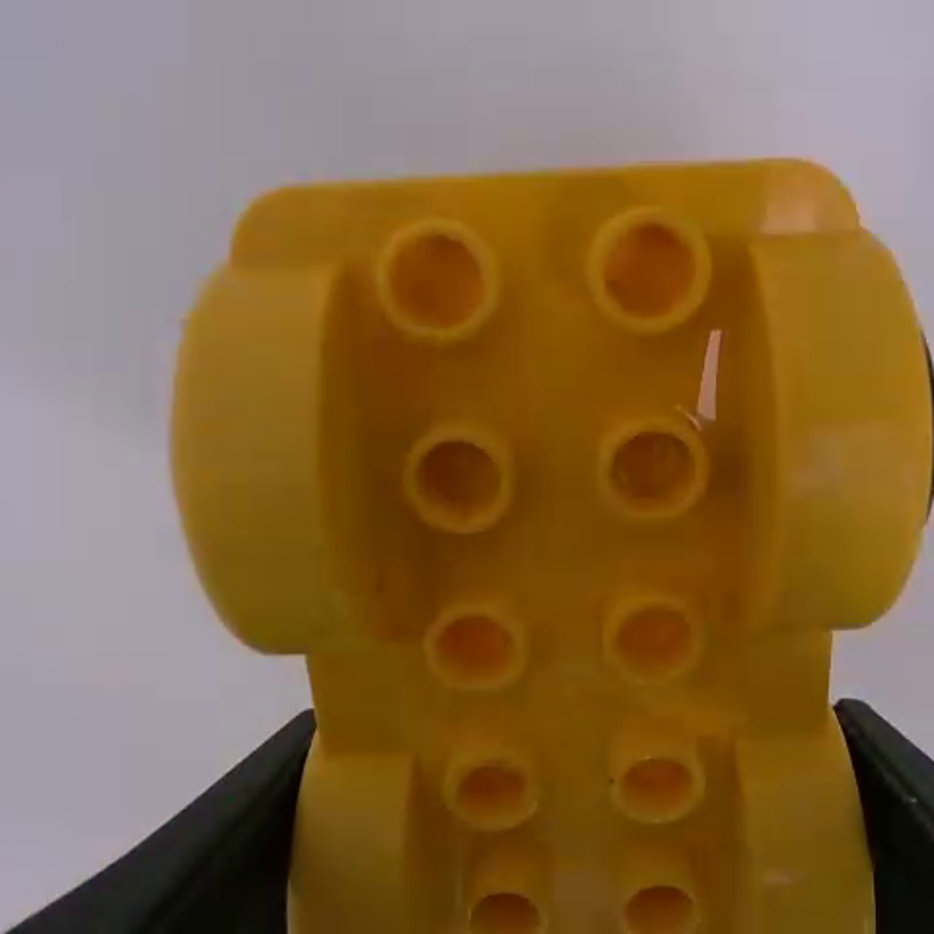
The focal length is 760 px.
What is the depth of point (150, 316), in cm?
16.3
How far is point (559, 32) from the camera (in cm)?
13.5
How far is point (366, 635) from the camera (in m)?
0.07
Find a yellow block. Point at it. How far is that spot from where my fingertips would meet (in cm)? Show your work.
Where the fingertips would meet: at (580, 750), depth ≈ 9.5 cm
Yellow block: at (545, 458), depth ≈ 6.7 cm
Ahead = object depth - fingertip depth = 6.7 - 9.5 = -2.8 cm
Right of the fingertips ≈ -0.3 cm
Down from the fingertips ≈ -3.6 cm
Straight-line distance = √(ahead² + right² + down²) = √((-2.8)² + (-0.3)² + (-3.6)²) = 4.6 cm
